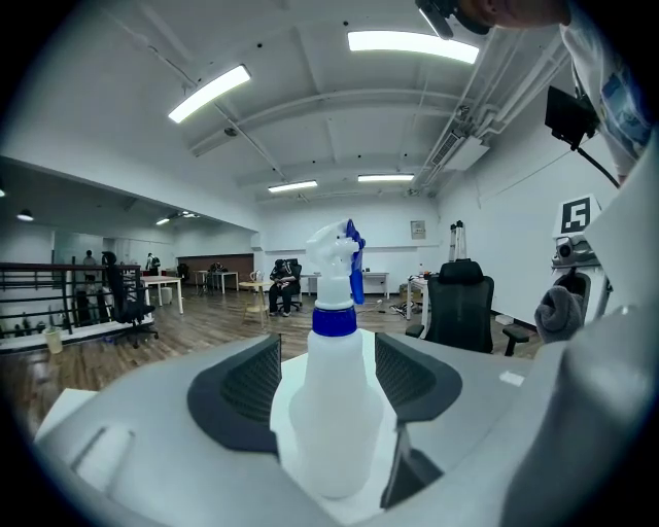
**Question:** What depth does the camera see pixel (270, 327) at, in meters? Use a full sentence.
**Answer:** The distance from the camera to pixel (270, 327) comes out to 2.3 meters.

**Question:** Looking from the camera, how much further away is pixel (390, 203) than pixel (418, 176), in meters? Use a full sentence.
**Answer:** Taking pixel (418, 176) as the reference, pixel (390, 203) is farther away by 1.1 meters.

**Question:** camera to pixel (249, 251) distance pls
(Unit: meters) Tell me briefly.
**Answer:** From the lens, pixel (249, 251) is about 4.9 meters away.

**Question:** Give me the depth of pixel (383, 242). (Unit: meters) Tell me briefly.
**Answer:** In camera coordinates, pixel (383, 242) has a depth of 4.2 meters.

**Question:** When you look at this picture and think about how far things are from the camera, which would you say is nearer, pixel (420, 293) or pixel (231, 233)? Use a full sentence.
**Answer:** Comparing pixel (420, 293) with pixel (231, 233), the nearer to the camera is pixel (420, 293).

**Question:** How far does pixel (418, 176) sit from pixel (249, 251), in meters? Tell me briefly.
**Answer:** The distance of pixel (249, 251) from pixel (418, 176) is about 5.3 meters.

